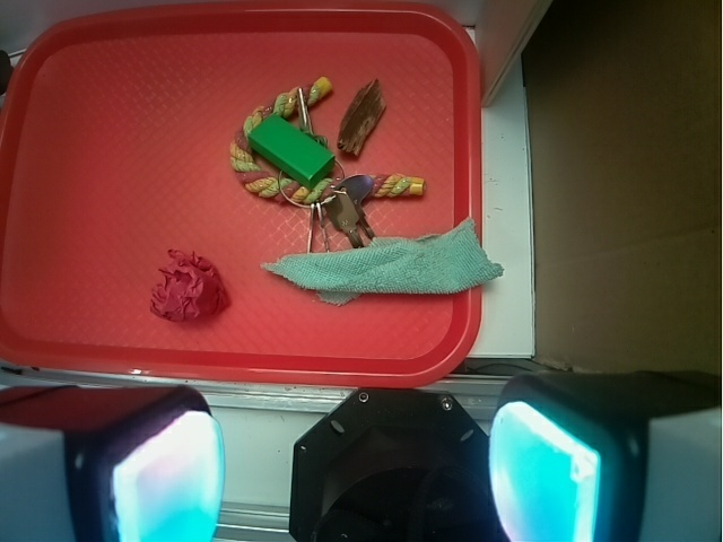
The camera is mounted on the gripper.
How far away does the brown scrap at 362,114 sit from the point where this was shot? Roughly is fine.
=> Close to 29 cm.
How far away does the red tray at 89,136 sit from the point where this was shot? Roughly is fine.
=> Close to 30 cm.
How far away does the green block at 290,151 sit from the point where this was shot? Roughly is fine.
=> Close to 27 cm.
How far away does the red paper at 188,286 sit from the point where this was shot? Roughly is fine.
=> Close to 26 cm.
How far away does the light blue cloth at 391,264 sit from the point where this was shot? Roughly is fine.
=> Close to 27 cm.
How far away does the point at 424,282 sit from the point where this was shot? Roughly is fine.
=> Close to 26 cm.
